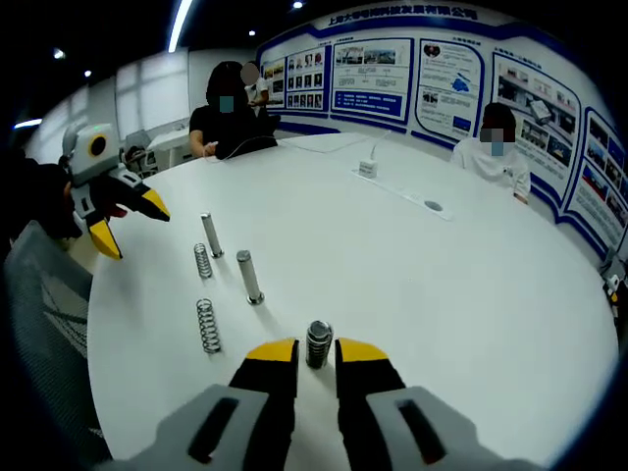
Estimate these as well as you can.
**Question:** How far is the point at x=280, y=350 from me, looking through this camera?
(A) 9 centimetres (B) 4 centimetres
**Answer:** A

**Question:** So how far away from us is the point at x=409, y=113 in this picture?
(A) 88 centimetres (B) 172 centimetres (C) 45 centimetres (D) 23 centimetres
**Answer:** B

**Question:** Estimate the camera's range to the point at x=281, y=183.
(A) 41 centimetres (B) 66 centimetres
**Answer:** A

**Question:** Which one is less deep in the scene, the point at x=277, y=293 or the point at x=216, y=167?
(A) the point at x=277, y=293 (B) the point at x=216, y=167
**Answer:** A

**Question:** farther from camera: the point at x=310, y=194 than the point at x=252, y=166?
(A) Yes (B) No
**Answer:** B

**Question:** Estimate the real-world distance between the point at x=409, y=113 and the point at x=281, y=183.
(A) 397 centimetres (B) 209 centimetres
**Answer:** B

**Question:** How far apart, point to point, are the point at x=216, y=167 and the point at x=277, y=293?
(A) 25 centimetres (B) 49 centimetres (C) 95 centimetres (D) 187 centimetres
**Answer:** B

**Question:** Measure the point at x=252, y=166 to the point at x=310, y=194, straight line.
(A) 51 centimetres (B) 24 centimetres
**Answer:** B

